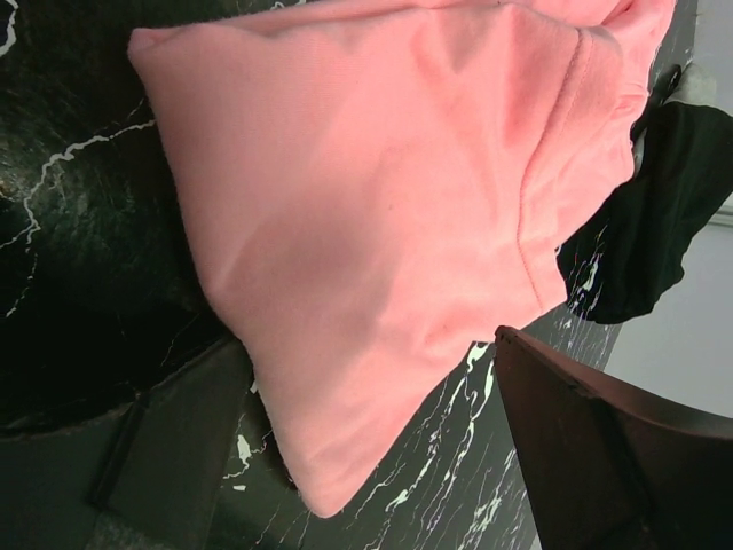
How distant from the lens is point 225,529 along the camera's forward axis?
0.097 metres

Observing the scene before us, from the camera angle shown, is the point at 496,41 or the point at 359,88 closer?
the point at 359,88

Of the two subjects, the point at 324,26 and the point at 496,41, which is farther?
the point at 496,41

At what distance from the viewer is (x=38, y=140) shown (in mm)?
97

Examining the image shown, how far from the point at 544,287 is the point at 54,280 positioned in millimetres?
246

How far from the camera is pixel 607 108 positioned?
0.202 meters

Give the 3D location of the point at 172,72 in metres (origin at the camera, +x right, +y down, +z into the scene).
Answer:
(-0.043, -0.045, 0.097)

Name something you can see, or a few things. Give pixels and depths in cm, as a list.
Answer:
- black shirt [664,206]: 43.5 cm

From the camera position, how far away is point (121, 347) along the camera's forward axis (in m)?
0.122

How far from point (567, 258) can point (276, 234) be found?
33.1 centimetres

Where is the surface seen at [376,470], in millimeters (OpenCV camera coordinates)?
(3, 103, 241)

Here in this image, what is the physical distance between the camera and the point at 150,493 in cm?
6.6

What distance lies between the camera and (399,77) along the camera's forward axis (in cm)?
15.8

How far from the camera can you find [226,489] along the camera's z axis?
99 millimetres

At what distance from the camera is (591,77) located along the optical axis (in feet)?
0.621

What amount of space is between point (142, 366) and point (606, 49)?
0.212m

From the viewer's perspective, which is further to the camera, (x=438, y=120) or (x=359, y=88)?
(x=438, y=120)

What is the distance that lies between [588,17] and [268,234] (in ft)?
0.822
